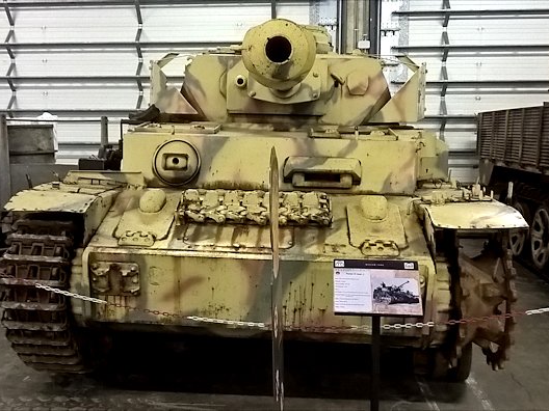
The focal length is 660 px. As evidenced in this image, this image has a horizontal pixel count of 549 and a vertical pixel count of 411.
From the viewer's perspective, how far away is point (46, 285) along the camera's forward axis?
4.20m

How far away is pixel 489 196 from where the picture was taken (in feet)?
15.1

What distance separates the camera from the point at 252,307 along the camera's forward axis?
4.25 m

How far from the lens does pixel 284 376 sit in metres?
5.31

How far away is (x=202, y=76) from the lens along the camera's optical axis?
231 inches

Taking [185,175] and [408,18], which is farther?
[408,18]

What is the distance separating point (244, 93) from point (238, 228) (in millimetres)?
1614

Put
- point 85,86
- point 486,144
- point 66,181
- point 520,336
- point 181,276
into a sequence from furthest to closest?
point 85,86, point 486,144, point 520,336, point 66,181, point 181,276

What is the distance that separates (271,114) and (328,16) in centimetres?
756

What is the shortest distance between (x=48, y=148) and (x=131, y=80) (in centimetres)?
488

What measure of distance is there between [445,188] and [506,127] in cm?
559

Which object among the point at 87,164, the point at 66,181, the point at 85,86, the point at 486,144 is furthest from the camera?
the point at 85,86

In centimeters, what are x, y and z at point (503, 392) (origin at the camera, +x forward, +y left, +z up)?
(514, -180, -148)

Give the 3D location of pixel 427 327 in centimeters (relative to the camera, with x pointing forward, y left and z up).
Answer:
(415, -97, -77)

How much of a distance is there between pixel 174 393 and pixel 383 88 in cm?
308

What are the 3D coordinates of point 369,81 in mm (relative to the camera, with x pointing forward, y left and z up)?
(5738, -830, 1083)

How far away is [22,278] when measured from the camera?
4.26 metres

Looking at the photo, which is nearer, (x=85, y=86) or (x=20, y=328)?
(x=20, y=328)

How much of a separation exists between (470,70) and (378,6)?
2131 millimetres

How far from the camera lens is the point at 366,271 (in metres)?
3.49

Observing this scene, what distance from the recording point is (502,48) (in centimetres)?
1238

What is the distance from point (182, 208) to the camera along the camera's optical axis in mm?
4471

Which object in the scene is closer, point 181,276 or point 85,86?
point 181,276
